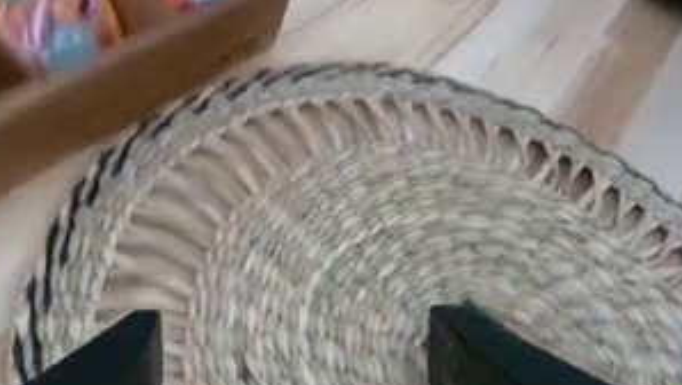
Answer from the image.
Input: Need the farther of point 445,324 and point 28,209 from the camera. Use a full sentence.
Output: As for point 445,324 and point 28,209, the farther away is point 28,209.
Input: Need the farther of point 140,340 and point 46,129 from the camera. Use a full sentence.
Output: As for point 140,340 and point 46,129, the farther away is point 46,129.
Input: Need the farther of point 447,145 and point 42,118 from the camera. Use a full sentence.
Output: As for point 447,145 and point 42,118, the farther away is point 447,145.
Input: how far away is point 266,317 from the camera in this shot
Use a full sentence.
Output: The distance between the lens and point 266,317 is 11.9 inches.
